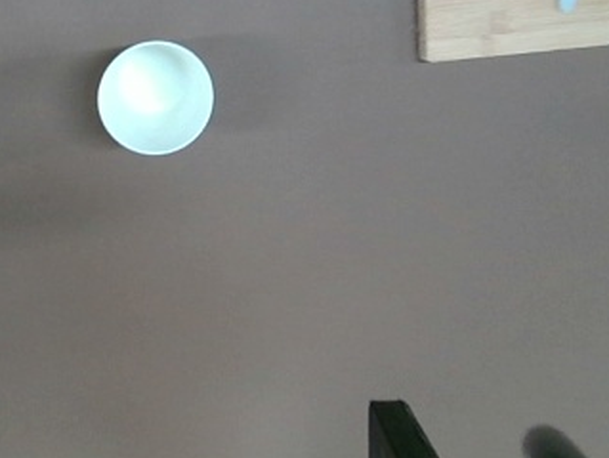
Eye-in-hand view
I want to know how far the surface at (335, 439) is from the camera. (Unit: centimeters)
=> 69.4 centimeters.
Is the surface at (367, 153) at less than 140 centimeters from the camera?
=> Yes.
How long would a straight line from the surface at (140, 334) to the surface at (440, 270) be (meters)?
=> 0.259 meters.
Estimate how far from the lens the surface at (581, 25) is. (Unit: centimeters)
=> 59.3 centimeters.
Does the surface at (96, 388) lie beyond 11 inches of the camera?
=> Yes.
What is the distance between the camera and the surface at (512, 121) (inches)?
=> 24.5 inches.
